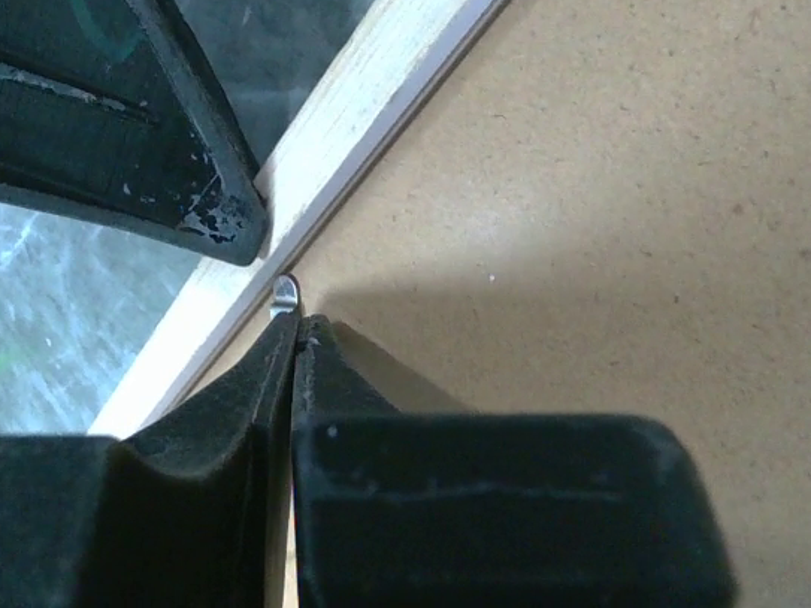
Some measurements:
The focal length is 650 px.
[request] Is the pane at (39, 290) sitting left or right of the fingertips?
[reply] Left for the pane at (39, 290).
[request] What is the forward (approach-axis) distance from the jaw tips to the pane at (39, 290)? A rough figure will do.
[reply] Approx. 8 centimetres.
